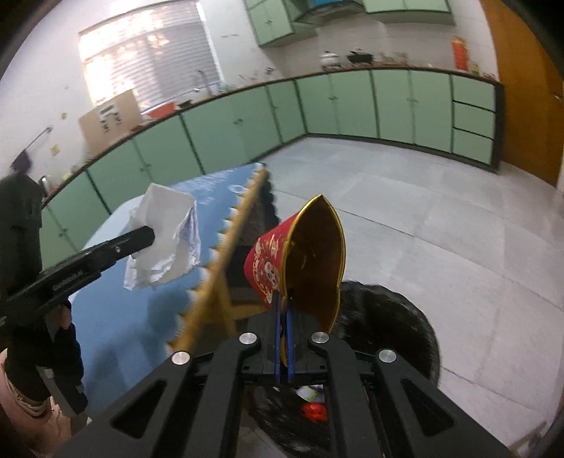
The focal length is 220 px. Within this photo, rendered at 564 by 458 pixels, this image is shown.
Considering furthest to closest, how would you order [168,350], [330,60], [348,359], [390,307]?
[330,60] > [390,307] > [168,350] > [348,359]

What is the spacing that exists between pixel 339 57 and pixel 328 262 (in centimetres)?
264.6

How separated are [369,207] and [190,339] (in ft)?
3.634

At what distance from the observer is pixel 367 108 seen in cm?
166.4

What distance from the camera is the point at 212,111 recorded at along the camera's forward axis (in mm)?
1577

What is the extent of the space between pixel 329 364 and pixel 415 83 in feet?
6.623

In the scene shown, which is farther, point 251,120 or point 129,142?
point 251,120

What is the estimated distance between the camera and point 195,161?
1674 mm

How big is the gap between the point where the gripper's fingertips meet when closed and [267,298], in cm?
1.1

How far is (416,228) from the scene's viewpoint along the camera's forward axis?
0.894 metres

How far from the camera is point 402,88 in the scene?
1.272 metres

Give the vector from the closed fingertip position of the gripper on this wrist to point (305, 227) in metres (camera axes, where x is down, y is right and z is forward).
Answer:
(-0.044, 0.014, 0.009)

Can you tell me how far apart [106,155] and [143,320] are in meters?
1.639

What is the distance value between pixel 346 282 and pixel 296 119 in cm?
235.1

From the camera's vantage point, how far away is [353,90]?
5.355ft

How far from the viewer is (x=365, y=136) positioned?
74.40 inches

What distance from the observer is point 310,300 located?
5.50 inches

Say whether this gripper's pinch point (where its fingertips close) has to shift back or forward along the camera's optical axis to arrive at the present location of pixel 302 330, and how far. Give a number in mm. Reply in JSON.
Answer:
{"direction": "back", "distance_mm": 42}

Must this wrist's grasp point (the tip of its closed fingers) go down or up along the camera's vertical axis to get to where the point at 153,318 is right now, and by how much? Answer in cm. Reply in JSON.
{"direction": "down", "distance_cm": 5.5}

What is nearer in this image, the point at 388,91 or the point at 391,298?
the point at 391,298

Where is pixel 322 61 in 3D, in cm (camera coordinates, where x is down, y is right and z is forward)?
(-197.5, 44.5, 176.1)

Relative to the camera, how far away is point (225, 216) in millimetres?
346

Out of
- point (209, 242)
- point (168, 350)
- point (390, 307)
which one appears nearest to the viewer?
point (168, 350)

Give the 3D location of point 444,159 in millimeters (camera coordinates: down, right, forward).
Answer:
(-674, 1366, 1348)

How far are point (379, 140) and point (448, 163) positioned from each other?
2.424ft

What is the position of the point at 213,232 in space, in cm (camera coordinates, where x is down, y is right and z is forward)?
(-1.1, -10.4, 31.5)
